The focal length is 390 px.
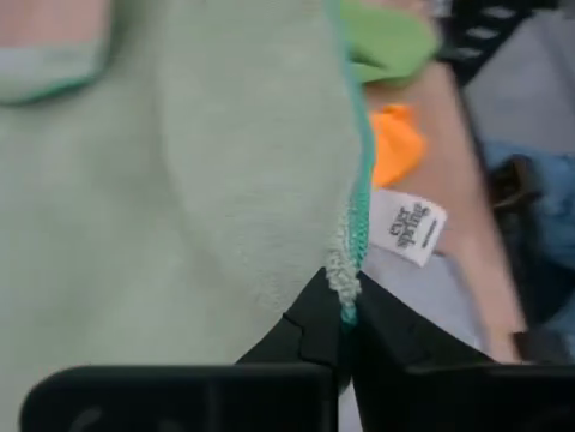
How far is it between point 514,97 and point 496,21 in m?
1.522

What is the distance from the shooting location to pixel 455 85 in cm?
49.0

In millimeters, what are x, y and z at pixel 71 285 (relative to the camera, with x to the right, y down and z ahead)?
(-145, 46, 265)

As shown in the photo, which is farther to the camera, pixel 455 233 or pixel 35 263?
pixel 455 233

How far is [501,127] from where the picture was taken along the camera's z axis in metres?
1.807

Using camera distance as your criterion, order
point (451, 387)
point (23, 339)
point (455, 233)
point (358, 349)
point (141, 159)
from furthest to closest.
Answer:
point (455, 233) > point (141, 159) > point (23, 339) > point (358, 349) > point (451, 387)

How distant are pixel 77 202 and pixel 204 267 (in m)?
0.106

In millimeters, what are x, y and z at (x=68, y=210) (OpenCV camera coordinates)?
(-158, -4, 286)

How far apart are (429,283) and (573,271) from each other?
17.8 cm

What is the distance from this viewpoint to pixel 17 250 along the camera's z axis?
0.267 m

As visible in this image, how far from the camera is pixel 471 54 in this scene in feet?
2.410

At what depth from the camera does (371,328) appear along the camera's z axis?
7.2 centimetres

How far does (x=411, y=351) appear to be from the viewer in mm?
61

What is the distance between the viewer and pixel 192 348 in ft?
0.848

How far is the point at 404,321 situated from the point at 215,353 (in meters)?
0.212

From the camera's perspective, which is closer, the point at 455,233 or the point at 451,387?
the point at 451,387

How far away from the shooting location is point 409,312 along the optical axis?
2.95 inches
